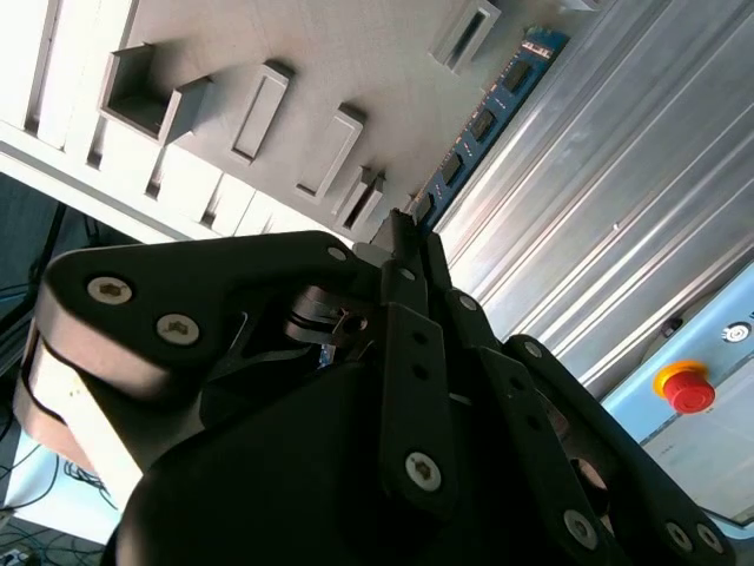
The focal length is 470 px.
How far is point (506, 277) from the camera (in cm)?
33.4
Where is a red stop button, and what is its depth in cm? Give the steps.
Position in the image: (685, 387)
Edges: (674, 362), (691, 412)
Size in pixels = √((691 − 674)² + (412 − 362)²) = 53 px
Physical size ≈ 3.5 cm
Distance from the camera = focal length × physical size / size in pixels = 470 × 3.5 / 53 = 31.0 cm
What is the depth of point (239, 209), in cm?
31.6
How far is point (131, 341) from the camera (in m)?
0.070
